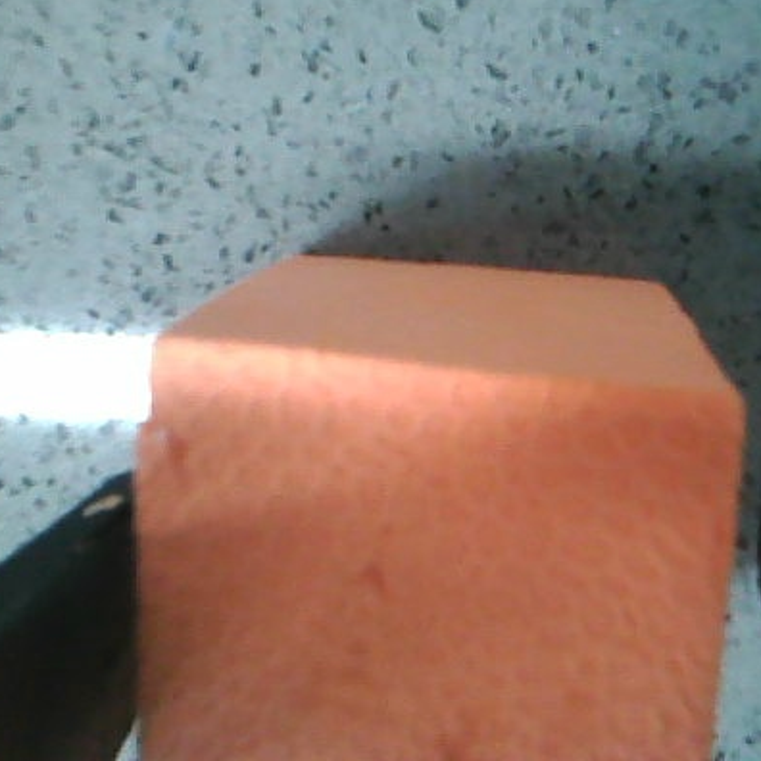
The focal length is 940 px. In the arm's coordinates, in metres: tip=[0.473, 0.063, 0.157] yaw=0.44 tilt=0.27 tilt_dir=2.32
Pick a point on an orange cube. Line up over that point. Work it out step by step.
Orange cube: at (439, 510)
Going straight down, the gripper lands at: (483, 537)
Error right in the image ≈ -0.002 m
Error up in the image ≈ 0.011 m
Image right, in the arm's axes = (cos(yaw), sin(yaw)) = (cos(0.44), sin(0.44)) = (0.905, 0.426)
Image up, in the arm's axes = (-sin(yaw), cos(yaw)) = (-0.426, 0.905)
Move = error right × image right + error up × image up = -0.002 × (0.905, 0.426) + 0.011 × (-0.426, 0.905) = (-0.006, 0.009) m
Goal = tip + move = (0.473, 0.063) + (-0.006, 0.009) = (0.467, 0.072) m
Length of the move = √((-0.006)² + 0.009²) = 0.011 m
Lined up to begin with (within 0.02 m)? 0.011 < 0.02, so yes
